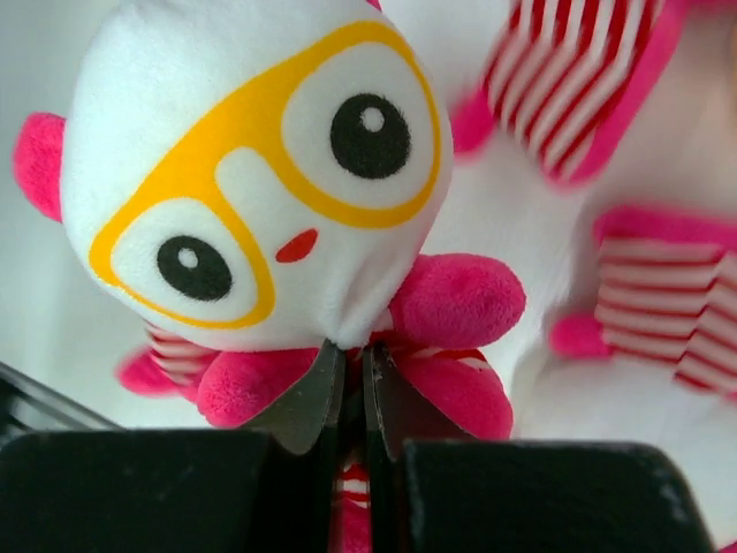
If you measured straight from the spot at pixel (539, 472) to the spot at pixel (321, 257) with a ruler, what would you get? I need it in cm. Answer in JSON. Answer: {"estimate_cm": 9.1}
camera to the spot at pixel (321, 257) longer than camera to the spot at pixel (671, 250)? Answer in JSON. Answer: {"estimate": false}
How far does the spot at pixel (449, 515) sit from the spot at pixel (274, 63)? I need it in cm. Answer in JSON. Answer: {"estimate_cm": 9.9}
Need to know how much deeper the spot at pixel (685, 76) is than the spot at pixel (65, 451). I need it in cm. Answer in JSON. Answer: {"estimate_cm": 25.5}
